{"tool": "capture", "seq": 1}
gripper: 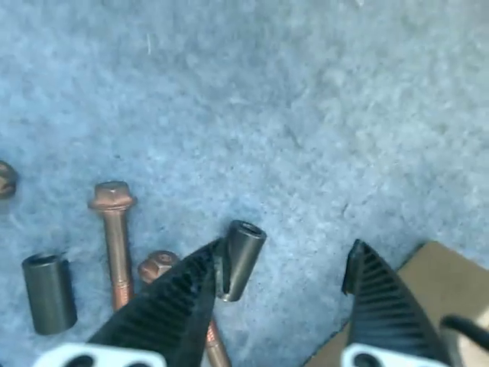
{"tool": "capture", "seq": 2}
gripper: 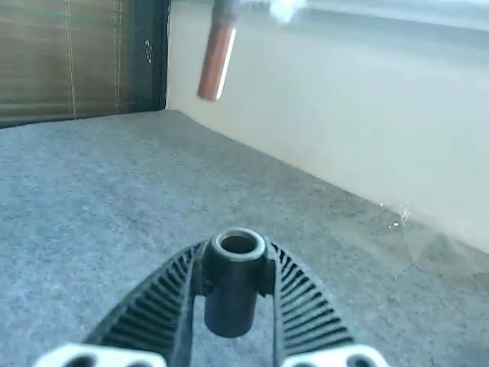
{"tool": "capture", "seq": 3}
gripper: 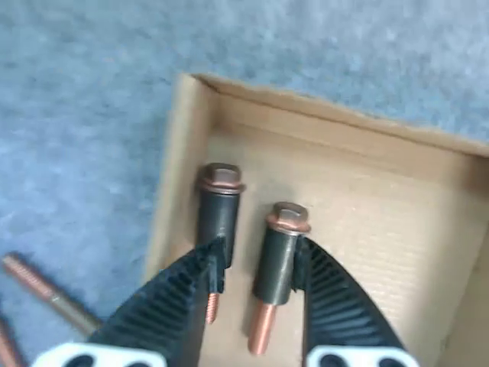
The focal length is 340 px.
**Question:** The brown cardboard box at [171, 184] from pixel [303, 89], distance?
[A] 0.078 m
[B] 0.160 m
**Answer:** [A] 0.078 m

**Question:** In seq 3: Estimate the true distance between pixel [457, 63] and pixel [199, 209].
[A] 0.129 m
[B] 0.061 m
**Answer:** [A] 0.129 m

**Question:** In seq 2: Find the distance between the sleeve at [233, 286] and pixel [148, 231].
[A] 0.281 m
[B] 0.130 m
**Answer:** [A] 0.281 m

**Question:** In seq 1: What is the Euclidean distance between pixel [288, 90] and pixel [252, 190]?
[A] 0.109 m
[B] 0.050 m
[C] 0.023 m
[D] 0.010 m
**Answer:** [B] 0.050 m

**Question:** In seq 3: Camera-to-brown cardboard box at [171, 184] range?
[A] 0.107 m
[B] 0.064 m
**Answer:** [A] 0.107 m

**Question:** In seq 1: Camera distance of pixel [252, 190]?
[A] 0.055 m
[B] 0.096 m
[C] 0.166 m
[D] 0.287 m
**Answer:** [C] 0.166 m

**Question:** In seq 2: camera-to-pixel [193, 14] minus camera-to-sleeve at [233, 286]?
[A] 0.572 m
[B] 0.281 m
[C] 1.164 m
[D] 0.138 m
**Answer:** [A] 0.572 m

